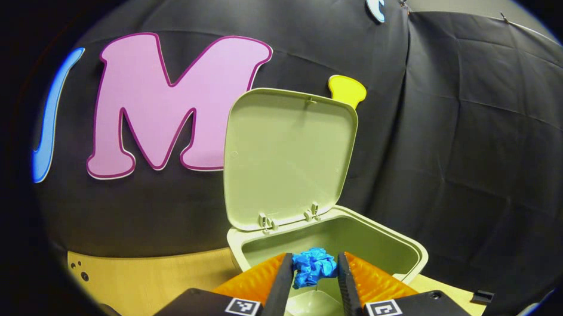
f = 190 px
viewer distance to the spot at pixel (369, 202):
696 millimeters
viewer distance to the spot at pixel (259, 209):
242 millimeters
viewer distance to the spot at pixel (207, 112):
325 millimeters
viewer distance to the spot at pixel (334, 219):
292 millimeters
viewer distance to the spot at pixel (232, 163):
210 millimeters
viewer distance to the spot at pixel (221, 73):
306 millimeters
